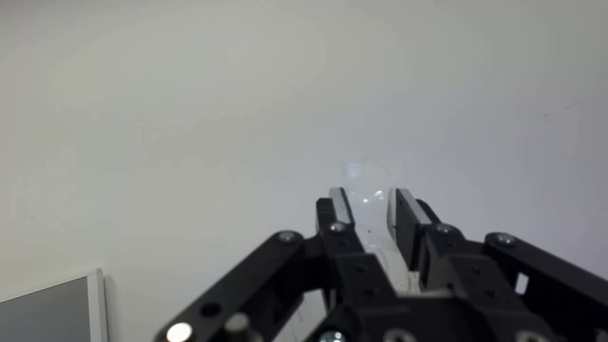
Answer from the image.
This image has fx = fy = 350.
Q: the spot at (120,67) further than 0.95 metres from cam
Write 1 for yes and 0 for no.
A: 0
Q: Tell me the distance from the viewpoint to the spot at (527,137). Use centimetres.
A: around 60.8 centimetres
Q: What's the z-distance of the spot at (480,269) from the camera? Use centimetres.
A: around 9.8 centimetres
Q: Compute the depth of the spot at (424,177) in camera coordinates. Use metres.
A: around 0.572 metres
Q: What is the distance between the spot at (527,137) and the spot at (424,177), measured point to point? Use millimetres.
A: around 208 millimetres
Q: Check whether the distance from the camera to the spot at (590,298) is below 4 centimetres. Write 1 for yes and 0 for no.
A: 0
